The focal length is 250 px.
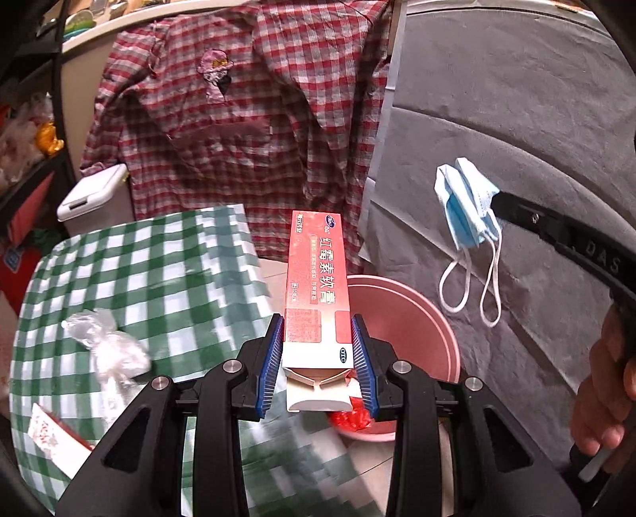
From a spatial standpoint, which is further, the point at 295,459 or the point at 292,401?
the point at 295,459

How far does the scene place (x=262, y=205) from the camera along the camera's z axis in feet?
2.263

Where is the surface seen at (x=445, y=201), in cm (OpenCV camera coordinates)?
(9.9, -4.5, 16.8)

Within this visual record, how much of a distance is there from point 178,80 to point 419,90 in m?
0.579

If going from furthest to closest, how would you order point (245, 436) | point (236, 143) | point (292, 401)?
point (236, 143)
point (245, 436)
point (292, 401)

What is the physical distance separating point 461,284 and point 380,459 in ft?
1.303

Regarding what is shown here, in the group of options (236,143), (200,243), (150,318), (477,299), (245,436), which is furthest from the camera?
(236,143)

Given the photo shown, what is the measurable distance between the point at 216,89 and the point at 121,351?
1.947 feet

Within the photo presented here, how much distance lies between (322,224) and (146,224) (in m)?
0.387

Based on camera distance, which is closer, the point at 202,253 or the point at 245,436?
the point at 245,436

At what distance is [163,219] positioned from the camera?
0.391m

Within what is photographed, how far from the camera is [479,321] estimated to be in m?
0.295

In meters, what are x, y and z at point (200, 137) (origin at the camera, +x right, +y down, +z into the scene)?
(-0.319, -0.326, 0.544)

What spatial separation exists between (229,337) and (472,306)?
1.082 ft

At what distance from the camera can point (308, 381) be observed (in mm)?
106

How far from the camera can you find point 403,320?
0.392 meters

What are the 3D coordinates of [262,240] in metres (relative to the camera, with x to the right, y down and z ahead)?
(-0.177, -0.057, 0.754)

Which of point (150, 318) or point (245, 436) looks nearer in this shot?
point (245, 436)

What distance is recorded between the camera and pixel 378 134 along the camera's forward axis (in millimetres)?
412

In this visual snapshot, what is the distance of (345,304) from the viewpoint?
0.125 m

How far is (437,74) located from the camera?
25.6 cm

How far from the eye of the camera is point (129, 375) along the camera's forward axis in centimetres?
16.6

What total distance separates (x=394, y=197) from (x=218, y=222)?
1.031 ft
